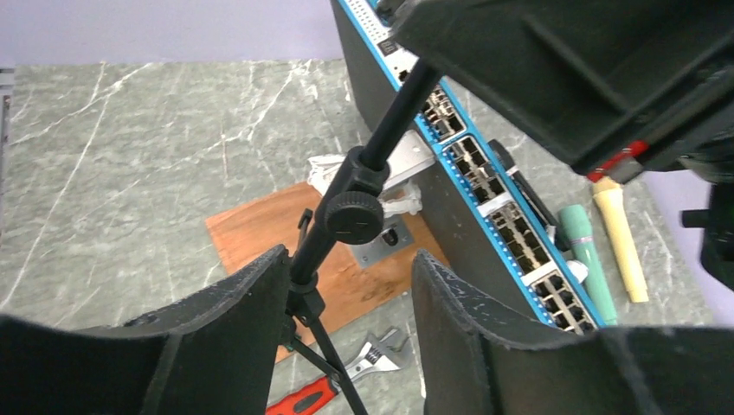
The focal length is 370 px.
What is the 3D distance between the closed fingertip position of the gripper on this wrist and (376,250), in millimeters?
420

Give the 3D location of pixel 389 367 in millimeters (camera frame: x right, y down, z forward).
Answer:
(32, 220, 518)

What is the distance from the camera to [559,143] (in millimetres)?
127

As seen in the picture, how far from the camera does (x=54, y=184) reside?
508mm

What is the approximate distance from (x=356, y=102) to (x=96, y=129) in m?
0.398

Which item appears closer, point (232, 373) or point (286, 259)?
point (232, 373)

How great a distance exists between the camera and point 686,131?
11.8 centimetres

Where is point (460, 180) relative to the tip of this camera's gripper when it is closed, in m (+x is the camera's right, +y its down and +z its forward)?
(0.087, -0.043, 0.175)

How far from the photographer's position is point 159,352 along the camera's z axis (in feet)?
0.179

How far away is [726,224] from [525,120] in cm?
15.4

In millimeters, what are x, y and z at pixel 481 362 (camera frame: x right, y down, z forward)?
(19, 25, 61)

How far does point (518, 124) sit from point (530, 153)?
0.671 metres

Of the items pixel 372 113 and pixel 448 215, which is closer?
pixel 448 215

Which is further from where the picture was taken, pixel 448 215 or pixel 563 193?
pixel 563 193

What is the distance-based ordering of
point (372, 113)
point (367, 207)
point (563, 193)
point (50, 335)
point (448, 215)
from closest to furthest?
point (50, 335)
point (367, 207)
point (448, 215)
point (372, 113)
point (563, 193)

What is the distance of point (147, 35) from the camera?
0.568m

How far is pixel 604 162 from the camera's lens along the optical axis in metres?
0.126

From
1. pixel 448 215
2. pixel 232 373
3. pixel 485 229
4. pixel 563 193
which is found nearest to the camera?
pixel 232 373

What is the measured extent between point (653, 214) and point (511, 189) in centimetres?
63.7

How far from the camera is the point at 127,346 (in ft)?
0.155

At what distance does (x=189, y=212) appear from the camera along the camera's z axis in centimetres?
53.8

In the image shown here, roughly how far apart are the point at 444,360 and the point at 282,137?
572 millimetres

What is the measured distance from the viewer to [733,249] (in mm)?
194

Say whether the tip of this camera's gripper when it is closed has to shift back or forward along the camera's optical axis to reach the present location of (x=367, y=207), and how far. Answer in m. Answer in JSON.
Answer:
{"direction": "back", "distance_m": 0.020}

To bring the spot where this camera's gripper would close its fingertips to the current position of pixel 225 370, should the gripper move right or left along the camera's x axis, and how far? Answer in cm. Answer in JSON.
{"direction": "left", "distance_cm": 2.4}

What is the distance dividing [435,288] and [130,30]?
655 millimetres

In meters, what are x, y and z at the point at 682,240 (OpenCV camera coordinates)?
(0.643, 0.063, 0.750)
